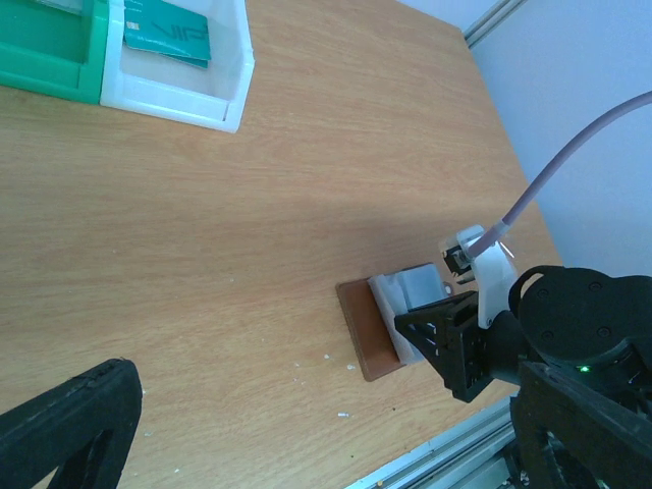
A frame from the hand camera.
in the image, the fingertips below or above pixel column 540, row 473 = above
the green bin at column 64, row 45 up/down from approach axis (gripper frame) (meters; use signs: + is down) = -0.076
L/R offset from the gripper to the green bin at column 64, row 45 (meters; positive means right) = -0.236
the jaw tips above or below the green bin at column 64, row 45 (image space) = below
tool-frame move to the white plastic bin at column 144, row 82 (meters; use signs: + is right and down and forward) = -0.156, -0.047, 0.285
